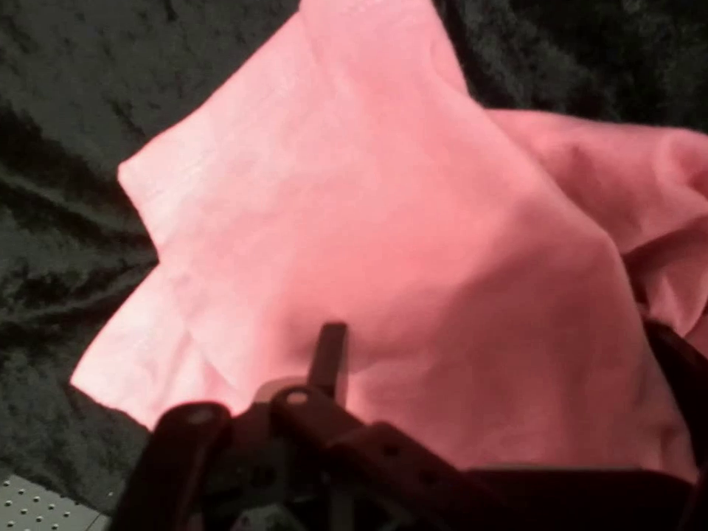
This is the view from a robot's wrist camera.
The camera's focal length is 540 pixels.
**Compute the depth of the point at (234, 55) in camera coordinates. No need to be exact.**
Approximately 17 cm.

**Quick one: depth of the point at (651, 175)? No need to be exact.**
Approximately 14 cm.

**Is the point at (354, 32) more than 8 cm from where the picture was taken?**
Yes.

**The point at (198, 305) and the point at (611, 105): which is further from the camera?**
The point at (198, 305).

**How far is the point at (672, 93) to the point at (354, 32)? No need to be exact.**
Approximately 9 cm.

